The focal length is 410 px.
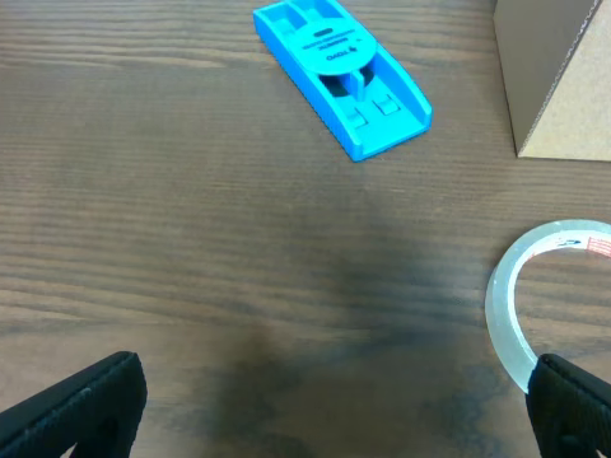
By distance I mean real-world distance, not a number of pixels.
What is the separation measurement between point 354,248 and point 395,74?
109mm

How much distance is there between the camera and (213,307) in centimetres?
19.7

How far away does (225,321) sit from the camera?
192mm

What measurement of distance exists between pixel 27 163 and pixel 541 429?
287 mm

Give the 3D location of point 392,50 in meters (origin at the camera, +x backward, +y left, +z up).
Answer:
(-0.280, -0.060, 0.123)

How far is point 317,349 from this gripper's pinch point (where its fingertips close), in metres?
0.089

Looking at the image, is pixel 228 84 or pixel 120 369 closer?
pixel 120 369

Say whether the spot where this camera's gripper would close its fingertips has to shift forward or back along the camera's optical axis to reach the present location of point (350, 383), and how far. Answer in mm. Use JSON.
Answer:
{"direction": "forward", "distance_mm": 78}

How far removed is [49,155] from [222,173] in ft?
0.359

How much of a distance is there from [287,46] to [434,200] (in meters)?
0.130

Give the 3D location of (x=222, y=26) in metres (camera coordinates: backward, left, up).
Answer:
(-0.310, 0.061, 0.151)

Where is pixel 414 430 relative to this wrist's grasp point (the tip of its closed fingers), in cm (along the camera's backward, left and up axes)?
(-6.6, -3.8, -4.7)

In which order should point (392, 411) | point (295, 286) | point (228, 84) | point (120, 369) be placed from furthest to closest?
point (228, 84)
point (295, 286)
point (392, 411)
point (120, 369)

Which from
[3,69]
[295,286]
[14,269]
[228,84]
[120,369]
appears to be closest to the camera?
[120,369]

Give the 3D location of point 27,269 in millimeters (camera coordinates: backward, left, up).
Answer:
(-218, 141, -20)

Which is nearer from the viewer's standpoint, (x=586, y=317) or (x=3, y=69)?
(x=586, y=317)

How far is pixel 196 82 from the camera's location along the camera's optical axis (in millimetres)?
280

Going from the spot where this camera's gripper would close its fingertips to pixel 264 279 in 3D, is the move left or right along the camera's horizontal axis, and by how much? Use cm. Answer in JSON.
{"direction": "left", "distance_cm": 2.5}

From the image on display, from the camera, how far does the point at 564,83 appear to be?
0.177 m

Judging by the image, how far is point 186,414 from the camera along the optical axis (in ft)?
0.570

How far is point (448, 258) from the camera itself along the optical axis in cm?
19.7

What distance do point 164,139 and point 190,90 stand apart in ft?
0.141

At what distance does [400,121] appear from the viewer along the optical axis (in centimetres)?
23.5

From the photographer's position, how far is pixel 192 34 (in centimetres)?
30.7

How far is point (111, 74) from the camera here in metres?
0.292

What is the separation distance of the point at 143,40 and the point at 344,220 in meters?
0.215
